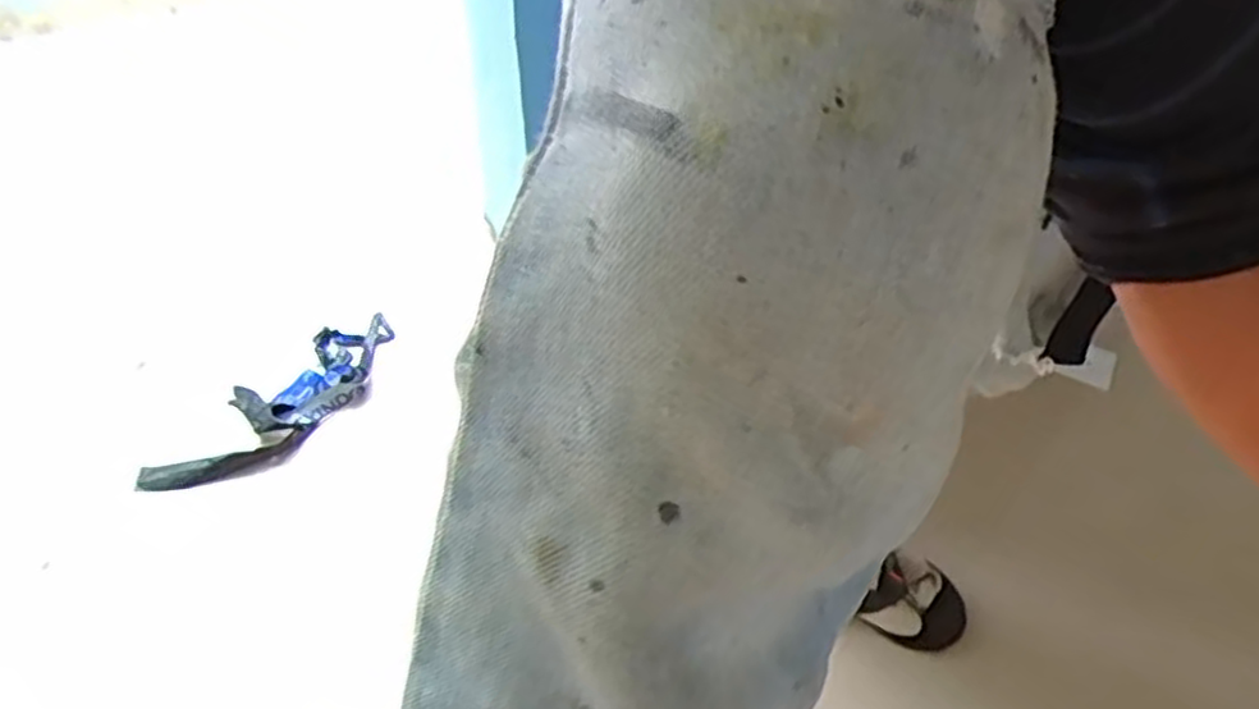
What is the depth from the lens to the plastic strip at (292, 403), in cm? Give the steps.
Edges: (140, 491), (389, 324)
Physical size parallel to the image plane ≈ 40.0 cm
Size in pixels = √((389 − 140)² + (491 − 324)²) = 300 px
Focal length ≈ 870 px
Distance from the camera = focal length × physical size ÷ size in pixels = 870 × 40.0 ÷ 300 = 116.0 cm
